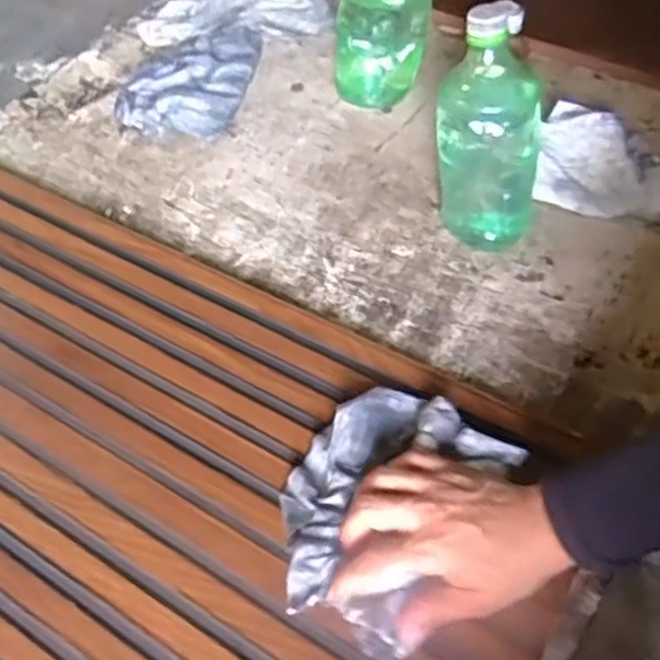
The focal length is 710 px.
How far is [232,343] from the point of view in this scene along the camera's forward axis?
23.45 inches

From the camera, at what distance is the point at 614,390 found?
0.579m

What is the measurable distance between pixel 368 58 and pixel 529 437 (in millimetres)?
454

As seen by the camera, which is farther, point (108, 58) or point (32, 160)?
point (108, 58)

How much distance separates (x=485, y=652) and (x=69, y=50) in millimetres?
2518

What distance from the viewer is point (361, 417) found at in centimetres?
52.6

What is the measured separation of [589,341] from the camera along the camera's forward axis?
0.609 m

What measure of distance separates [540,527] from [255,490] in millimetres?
199

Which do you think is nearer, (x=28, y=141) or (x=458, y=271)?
(x=458, y=271)

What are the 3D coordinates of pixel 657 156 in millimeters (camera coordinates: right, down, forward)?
(320, -170, 708)

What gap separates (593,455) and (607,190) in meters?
0.276

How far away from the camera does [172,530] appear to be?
502mm

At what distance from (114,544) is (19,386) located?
0.170m

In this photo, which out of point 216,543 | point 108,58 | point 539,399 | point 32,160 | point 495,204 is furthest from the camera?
point 108,58

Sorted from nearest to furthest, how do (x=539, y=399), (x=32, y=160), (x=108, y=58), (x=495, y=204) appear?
(x=539, y=399)
(x=495, y=204)
(x=32, y=160)
(x=108, y=58)

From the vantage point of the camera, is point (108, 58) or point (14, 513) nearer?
point (14, 513)

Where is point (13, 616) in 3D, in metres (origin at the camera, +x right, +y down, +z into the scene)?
(-0.213, 0.193, 0.471)

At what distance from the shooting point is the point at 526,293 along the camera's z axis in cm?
63.8

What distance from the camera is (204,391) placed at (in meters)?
0.569

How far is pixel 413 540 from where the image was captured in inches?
17.31

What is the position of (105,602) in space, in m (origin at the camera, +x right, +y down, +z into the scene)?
(-0.152, 0.184, 0.474)

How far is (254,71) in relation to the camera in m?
0.832

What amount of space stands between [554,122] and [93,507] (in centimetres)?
57.2
